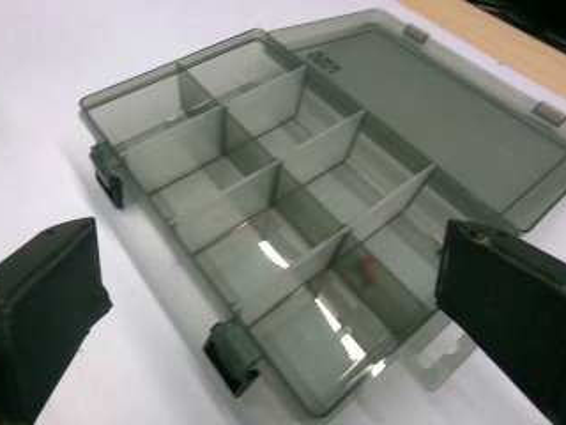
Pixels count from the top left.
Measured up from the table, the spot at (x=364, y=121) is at 3.5 cm.
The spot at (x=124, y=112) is 2.5 cm above the table.
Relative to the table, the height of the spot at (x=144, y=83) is 3.7 cm.
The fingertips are 9.0 cm off the table.
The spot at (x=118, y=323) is 0.0 cm above the table.
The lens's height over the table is 18.8 cm.
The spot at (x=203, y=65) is 3.3 cm above the table.
